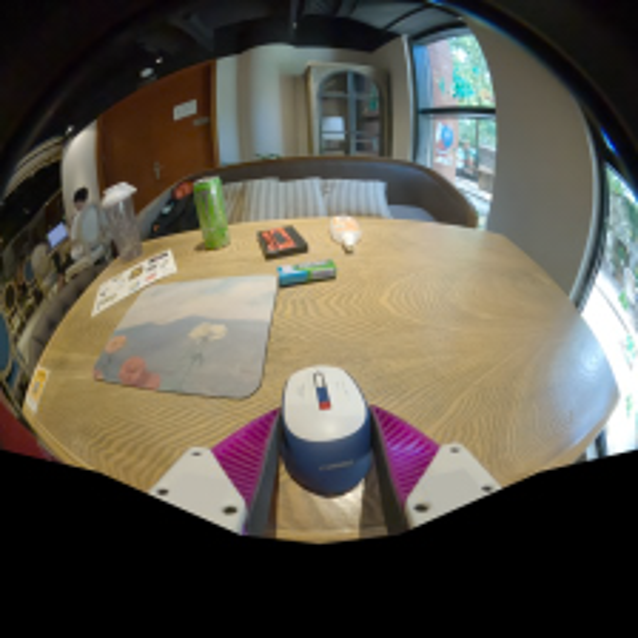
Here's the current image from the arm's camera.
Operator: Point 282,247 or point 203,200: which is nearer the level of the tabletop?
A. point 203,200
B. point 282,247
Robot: B
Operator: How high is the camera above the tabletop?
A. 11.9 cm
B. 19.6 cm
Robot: B
